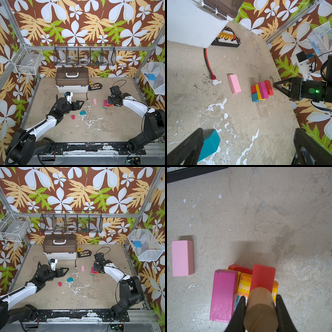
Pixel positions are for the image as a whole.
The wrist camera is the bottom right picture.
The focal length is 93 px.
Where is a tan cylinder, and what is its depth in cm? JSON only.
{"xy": [260, 309], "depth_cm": 7.3}
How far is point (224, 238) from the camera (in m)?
0.183
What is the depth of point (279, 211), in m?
0.185
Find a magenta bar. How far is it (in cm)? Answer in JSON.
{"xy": [223, 295], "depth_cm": 12.0}
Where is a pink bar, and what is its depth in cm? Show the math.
Position in the image: (182, 258)
Endpoints: (182, 240), (183, 275)
Span in the image = √((183 - 182)² + (275 - 240)²) = 35 px
Real span ≈ 6.0 cm
Distance from the camera = focal length · real span / span in the image = 93 · 6.0 / 35 = 15.9 cm
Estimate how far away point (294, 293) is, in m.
0.179
